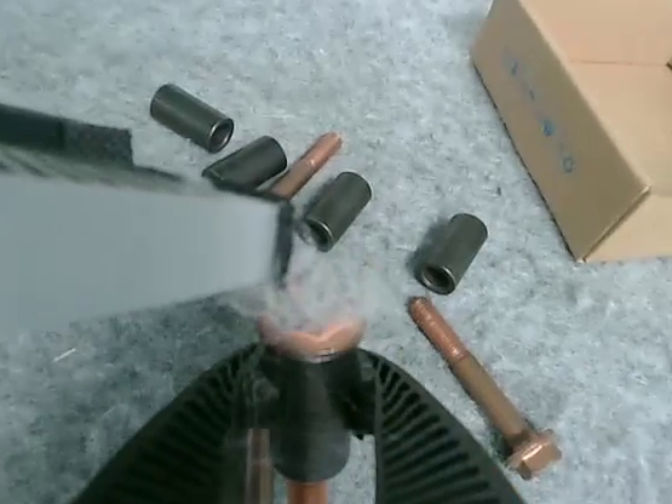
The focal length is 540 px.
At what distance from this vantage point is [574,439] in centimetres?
19.7

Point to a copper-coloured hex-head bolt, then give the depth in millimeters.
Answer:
[311, 337], 97 millimeters

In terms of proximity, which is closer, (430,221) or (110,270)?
(110,270)

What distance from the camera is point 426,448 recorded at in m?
0.090

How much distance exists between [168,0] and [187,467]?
0.296m

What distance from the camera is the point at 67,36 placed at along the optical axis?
0.913ft

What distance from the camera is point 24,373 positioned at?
17.7 centimetres

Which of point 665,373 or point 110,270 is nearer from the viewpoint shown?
point 110,270

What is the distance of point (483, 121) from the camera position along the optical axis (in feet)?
0.984

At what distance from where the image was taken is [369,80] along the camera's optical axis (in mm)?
302

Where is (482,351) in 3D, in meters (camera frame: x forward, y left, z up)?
(0.213, -0.057, -0.039)

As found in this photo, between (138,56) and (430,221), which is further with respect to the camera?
(138,56)

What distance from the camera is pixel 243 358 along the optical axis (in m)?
0.109

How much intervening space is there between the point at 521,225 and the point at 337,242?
0.091 m

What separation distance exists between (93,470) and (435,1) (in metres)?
0.337

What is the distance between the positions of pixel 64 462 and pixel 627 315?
8.76 inches

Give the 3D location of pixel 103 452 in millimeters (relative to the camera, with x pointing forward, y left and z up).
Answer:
(167, 71, -61)

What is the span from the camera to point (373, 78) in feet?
0.998
